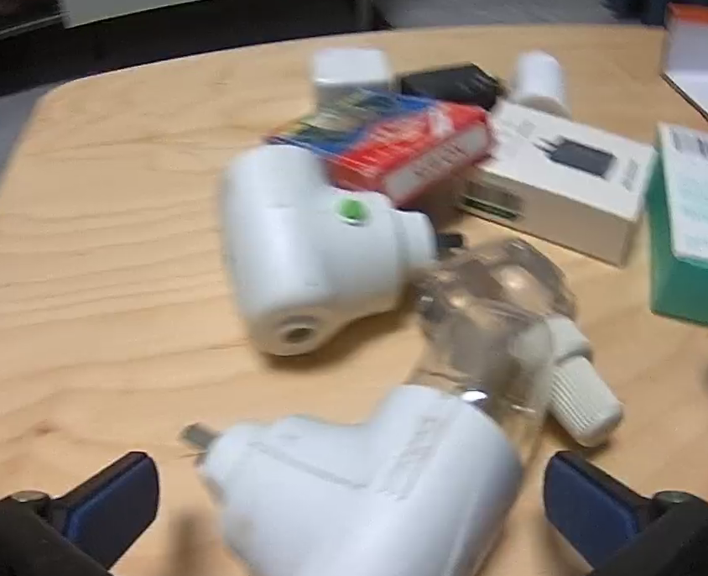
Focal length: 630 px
(1) What's farther from the viewpoint: point (179, 124) or point (240, 10)?
Solution: Point (240, 10).
(2) How distant is point (30, 479) from point (465, 231)?
Solution: ~7.0 inches.
(3) Point (338, 292) closer than 3 inches to the lens? Yes or no?
Solution: No.
(4) how much farther is point (392, 154) compared to point (30, 479)
Solution: ~1.8 inches.
